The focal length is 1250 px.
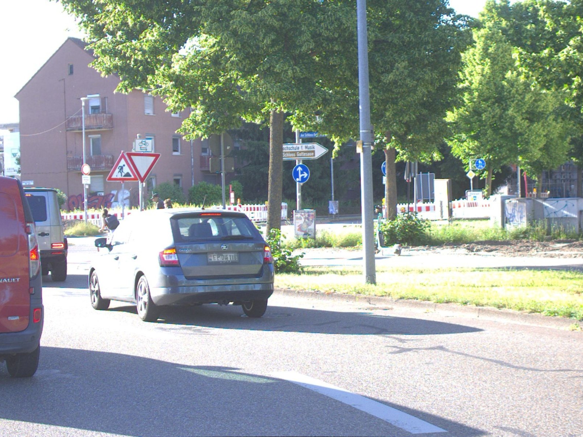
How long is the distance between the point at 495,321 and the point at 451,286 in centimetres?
334

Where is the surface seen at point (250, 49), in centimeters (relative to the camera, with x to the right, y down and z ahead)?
(-71, -294, 2184)

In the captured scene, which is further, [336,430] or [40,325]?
[40,325]

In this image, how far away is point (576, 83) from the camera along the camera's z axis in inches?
653

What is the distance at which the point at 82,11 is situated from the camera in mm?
26667

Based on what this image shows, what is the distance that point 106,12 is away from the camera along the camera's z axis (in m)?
26.4

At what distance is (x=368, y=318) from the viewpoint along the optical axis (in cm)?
1559

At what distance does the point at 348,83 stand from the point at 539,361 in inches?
601

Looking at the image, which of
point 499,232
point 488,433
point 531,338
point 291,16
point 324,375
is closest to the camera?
point 488,433

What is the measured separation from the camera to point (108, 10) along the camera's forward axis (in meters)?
26.5

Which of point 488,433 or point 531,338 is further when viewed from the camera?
point 531,338

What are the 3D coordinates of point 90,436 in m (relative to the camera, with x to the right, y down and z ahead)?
(-1.31, 1.40, 8.09)

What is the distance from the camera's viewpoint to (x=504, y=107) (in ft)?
234

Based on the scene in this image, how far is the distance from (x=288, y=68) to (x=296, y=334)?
29.2ft

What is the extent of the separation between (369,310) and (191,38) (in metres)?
8.33

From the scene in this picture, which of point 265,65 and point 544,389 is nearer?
point 544,389

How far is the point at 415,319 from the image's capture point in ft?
50.5

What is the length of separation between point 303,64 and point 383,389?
485 inches

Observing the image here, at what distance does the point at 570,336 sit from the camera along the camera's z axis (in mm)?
13162

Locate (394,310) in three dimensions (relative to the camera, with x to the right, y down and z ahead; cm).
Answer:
(138, 123, 1673)

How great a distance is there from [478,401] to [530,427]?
1.02m

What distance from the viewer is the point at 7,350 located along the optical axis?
31.8ft

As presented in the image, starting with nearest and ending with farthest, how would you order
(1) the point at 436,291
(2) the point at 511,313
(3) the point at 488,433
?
(3) the point at 488,433
(2) the point at 511,313
(1) the point at 436,291
